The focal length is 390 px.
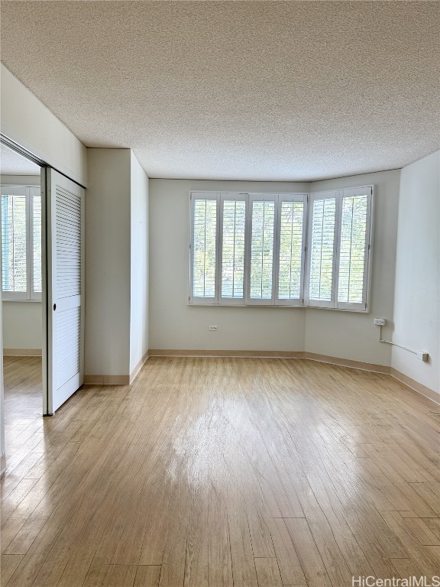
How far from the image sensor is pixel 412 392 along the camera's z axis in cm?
448

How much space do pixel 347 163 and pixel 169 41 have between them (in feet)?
10.5

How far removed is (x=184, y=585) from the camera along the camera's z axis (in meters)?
1.67

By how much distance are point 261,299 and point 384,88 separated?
3.65m

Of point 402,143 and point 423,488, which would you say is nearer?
point 423,488

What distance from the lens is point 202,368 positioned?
539 centimetres

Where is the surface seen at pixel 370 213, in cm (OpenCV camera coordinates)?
(204, -108, 521)

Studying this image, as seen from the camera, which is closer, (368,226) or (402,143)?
(402,143)

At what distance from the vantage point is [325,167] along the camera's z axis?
195 inches

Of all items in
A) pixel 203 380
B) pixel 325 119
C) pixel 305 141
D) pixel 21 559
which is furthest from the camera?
pixel 203 380

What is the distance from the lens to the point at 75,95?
291 cm

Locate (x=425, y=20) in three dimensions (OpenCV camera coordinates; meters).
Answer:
(1.04, -1.38, 1.94)

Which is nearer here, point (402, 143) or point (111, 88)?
point (111, 88)

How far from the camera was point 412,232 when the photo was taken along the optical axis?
4.69m

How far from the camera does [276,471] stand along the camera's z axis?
263 centimetres

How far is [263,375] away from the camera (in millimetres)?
5102

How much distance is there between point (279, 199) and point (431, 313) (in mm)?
2707

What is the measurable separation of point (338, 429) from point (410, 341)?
196cm

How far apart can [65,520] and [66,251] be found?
2.51 m

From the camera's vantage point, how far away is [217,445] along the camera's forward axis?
3033mm

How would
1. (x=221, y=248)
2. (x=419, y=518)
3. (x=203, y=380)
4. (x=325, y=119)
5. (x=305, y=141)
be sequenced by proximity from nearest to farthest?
(x=419, y=518), (x=325, y=119), (x=305, y=141), (x=203, y=380), (x=221, y=248)

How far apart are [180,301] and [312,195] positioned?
2.58 meters

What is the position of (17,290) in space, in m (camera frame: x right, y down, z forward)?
(-3.04, -0.05, 5.78)
